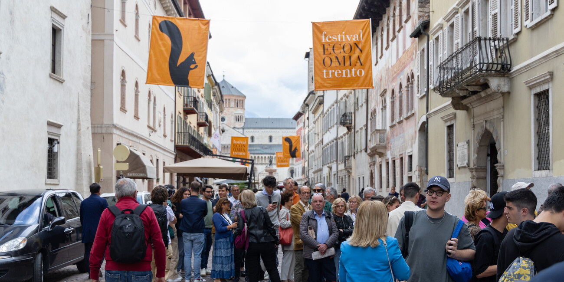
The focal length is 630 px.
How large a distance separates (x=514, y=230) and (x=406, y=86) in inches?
914

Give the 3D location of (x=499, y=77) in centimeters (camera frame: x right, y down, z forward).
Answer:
(526, -153, 1520)

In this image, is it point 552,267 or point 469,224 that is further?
point 469,224

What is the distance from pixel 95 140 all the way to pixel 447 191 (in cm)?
2012

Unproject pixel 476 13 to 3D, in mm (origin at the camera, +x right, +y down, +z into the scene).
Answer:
(5374, -3524, 17391)

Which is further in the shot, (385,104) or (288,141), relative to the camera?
(288,141)

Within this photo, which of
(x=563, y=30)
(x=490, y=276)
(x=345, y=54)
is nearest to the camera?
(x=490, y=276)

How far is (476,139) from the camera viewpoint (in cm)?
1789

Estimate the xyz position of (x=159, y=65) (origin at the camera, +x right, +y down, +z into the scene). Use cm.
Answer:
(-319, -195, 1628)

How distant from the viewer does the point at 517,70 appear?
1454cm

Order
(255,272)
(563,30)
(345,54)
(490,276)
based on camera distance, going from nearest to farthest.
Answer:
(490,276) < (255,272) < (563,30) < (345,54)

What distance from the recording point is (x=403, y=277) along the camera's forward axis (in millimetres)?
5082

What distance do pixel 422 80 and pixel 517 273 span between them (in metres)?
20.8

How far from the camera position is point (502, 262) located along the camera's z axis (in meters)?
4.05

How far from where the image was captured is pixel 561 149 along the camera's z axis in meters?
12.3

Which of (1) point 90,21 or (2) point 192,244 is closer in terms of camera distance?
(2) point 192,244

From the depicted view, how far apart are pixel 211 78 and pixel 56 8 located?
44.7m

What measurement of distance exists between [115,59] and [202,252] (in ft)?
42.0

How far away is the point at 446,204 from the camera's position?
21500mm

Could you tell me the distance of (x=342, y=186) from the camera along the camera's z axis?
4794 cm

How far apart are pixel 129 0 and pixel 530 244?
82.2 feet

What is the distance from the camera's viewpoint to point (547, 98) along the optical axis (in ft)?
43.8

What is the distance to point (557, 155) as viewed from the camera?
41.1ft
